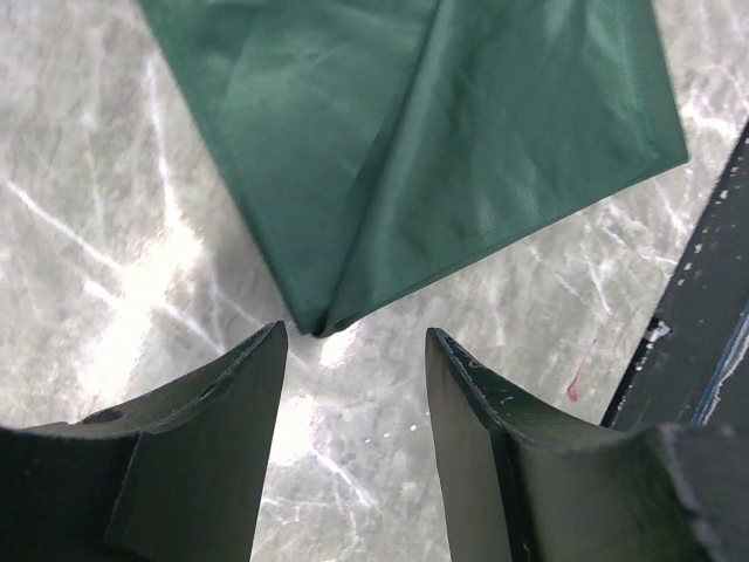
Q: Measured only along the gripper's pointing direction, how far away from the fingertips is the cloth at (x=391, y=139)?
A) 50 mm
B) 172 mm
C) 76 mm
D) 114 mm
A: D) 114 mm
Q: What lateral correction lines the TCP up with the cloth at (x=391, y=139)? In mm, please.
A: Right by 13 mm.
